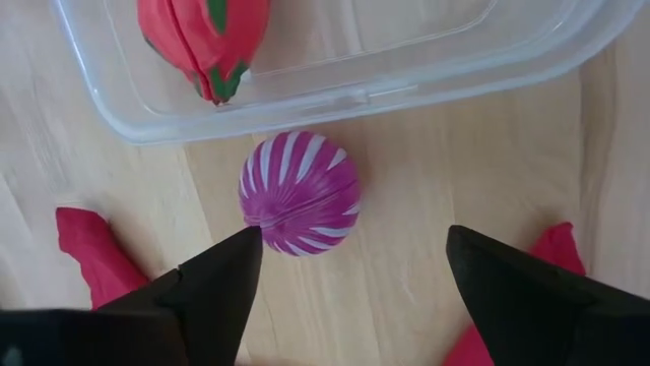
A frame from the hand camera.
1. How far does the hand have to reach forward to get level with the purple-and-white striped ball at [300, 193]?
About 0.018 metres along the axis.
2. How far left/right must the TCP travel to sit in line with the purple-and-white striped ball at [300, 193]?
Roughly 0.020 metres left.
